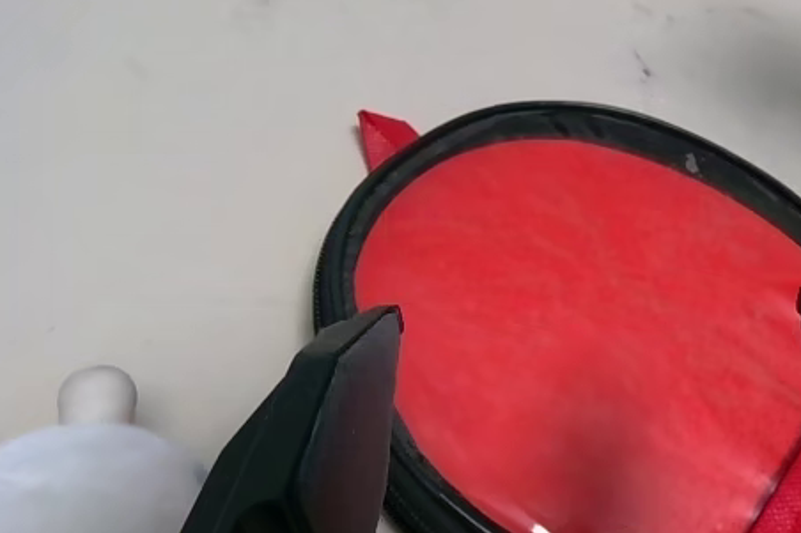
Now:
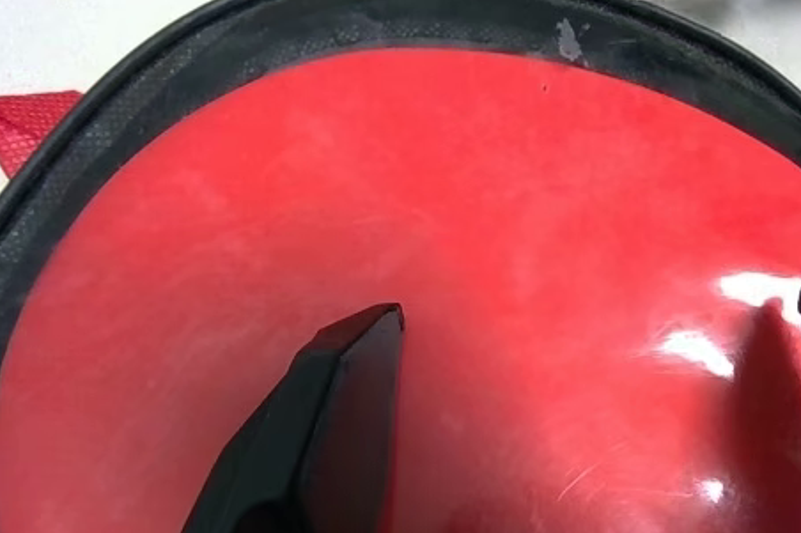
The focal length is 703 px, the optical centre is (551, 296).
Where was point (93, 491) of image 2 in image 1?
hidden
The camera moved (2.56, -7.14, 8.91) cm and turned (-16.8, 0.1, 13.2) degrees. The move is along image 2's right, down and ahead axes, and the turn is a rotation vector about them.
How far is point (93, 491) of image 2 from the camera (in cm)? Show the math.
Same point in image 1: hidden, so can't triangulate
Depth ≈ 11.9 cm
